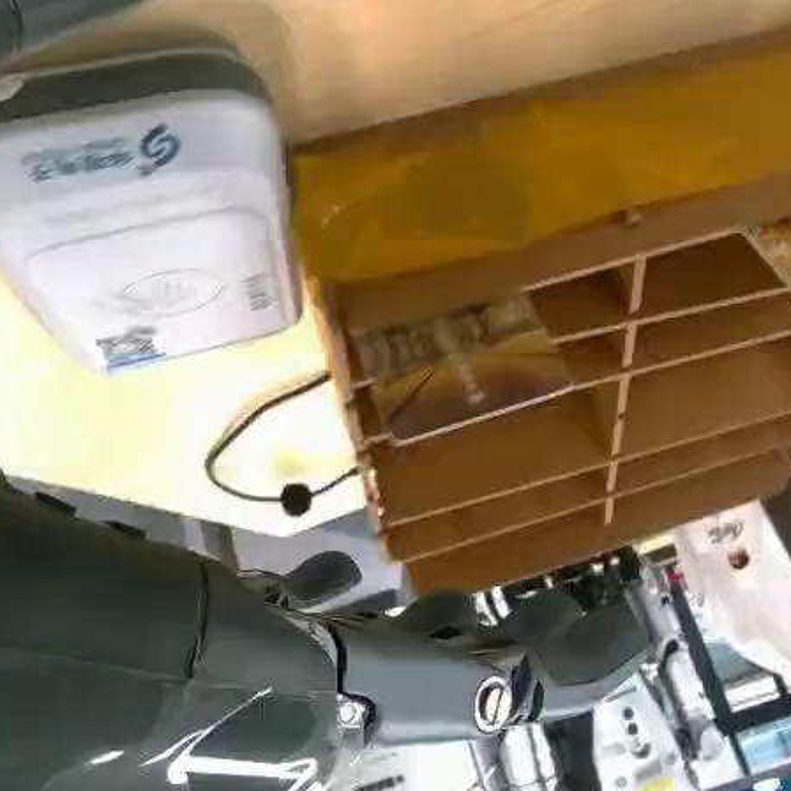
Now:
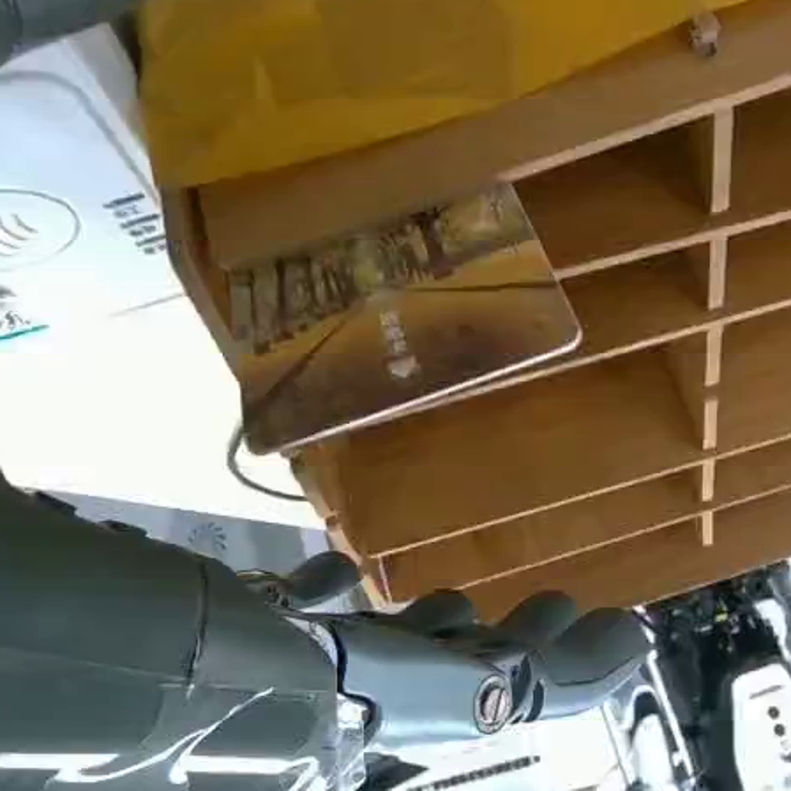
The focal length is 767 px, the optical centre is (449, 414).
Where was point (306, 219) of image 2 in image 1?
[406, 307]
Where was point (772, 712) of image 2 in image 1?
[627, 713]
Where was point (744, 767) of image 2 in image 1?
[601, 765]
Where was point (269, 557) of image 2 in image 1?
hidden
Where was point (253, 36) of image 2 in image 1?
[366, 189]
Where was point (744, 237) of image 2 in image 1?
[646, 327]
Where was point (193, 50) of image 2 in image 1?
[328, 194]
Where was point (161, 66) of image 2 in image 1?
[307, 203]
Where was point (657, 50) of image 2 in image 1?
[605, 223]
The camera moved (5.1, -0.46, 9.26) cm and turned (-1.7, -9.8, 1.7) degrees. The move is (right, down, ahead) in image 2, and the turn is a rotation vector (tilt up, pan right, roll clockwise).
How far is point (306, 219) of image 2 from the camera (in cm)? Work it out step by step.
Same point in image 1: (406, 307)
Lens distortion: small
Without the rotation = (406, 307) rotated by (1.7, 9.8, -1.7) degrees = (534, 282)
Parallax in x = 534 - 306 = 228 px
Pixels from centre = 534 - 449 = 85 px
Depth = (focal length * move right - pixels from centre * move ahead) / parallax = (767 * 5.1 - 85 * 9.26) / 228 = (3911.7 - 787.1) / 228 = 3124.6 / 228 = 13.7 cm
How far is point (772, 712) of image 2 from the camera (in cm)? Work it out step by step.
Same point in image 1: (627, 713)
Lens distortion: small
Without the rotation = (627, 713) rotated by (1.7, 9.8, -1.7) degrees = (779, 696)
Parallax in y = 696 - 712 = -16 px
Pixels from centre = 696 - 414 = 282 px
Depth = (focal length * move down - pixels from centre * move ahead) / parallax = (767 * (-0.46) - 282 * 9.26) / (-16) = (-352.82 - 2611.32) / (-16) = -2964.14 / (-16) = 185.3 cm
